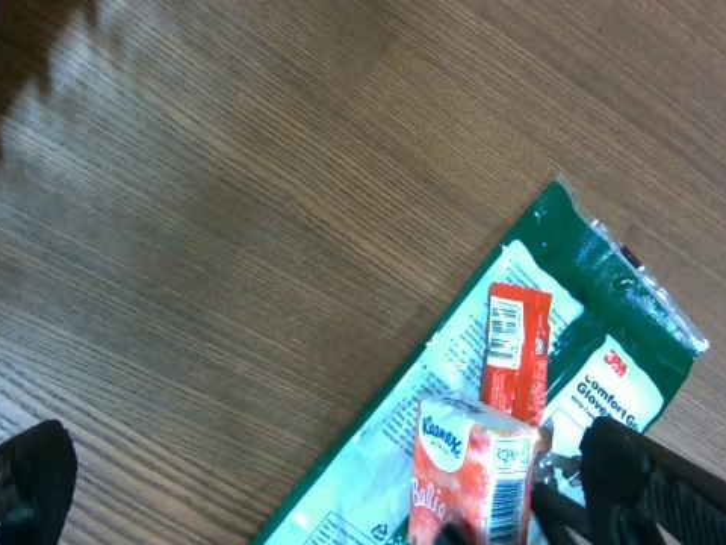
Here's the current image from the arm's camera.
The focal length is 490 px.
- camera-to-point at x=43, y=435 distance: 8.0cm.
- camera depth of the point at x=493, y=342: 23.4cm.
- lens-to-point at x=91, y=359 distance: 20.7cm.
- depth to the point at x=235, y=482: 22.5cm.
